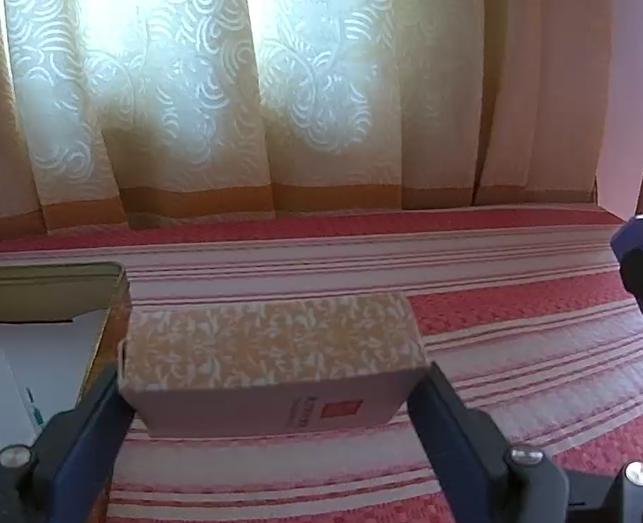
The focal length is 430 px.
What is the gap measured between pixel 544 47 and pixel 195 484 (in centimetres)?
57.3

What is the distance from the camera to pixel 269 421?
0.112 meters

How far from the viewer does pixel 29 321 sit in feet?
0.848

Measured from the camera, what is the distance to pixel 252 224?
0.453 metres

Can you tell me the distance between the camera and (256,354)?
0.102m

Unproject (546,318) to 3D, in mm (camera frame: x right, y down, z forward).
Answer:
(183, 46, 313)

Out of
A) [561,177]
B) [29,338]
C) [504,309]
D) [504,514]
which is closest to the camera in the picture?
[504,514]

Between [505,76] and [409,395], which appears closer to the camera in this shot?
[409,395]

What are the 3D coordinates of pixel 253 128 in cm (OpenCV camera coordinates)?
(-6.6, -13.4, 41.3)

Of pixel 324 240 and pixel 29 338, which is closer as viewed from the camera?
pixel 29 338

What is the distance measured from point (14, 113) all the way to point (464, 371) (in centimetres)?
45.9

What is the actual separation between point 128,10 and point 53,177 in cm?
18.9

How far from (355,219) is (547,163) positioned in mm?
306

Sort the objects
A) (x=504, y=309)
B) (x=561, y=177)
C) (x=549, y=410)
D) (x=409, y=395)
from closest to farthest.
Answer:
(x=409, y=395)
(x=549, y=410)
(x=504, y=309)
(x=561, y=177)

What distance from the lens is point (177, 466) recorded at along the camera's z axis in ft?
0.599

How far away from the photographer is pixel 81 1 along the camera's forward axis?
32.8cm

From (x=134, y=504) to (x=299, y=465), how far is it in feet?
0.263

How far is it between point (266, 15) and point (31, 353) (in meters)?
0.370

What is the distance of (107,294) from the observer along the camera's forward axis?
26.0 cm

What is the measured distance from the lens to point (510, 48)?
42.8 cm

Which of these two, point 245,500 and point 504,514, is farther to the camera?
point 245,500

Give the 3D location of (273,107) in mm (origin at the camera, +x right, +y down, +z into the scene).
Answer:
(-48, -161, 428)

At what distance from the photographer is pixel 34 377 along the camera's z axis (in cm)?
21.4
